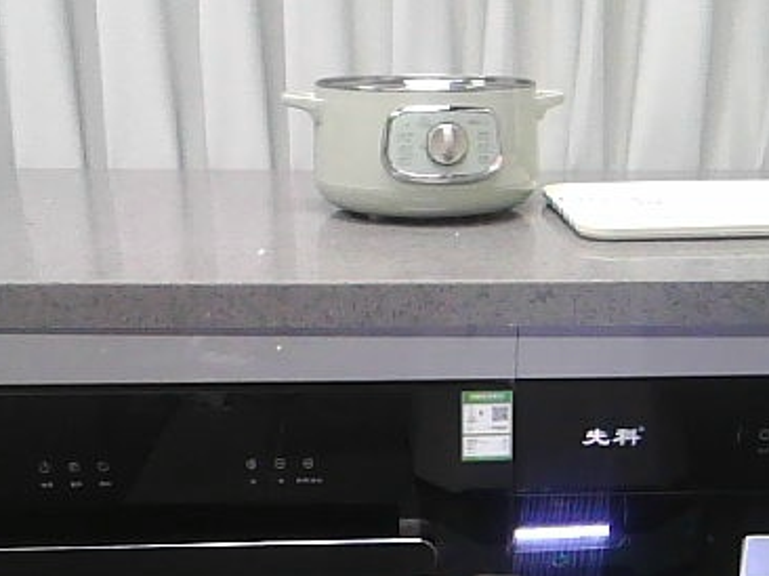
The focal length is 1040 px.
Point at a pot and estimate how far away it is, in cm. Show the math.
Pixel: (406, 144)
Edge pixels: (314, 146), (536, 146)
Span in the image = 536 − 314 = 222 px
True span ≈ 23.2 cm
Depth = focal length × true span ÷ span in the image = 1040 × 23.2 ÷ 222 = 108.7 cm
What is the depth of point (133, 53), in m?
1.387
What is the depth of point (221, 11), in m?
1.367
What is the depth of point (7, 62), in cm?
139.2
